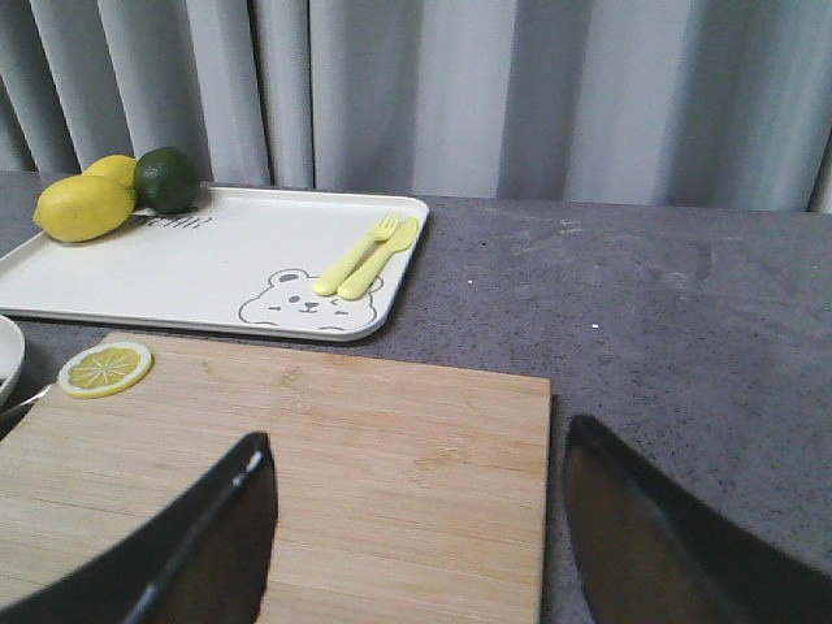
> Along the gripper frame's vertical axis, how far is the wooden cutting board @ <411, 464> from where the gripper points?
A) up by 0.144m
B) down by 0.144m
B) down by 0.144m
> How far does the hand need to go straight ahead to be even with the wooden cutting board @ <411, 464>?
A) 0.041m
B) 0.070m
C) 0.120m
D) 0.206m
D) 0.206m
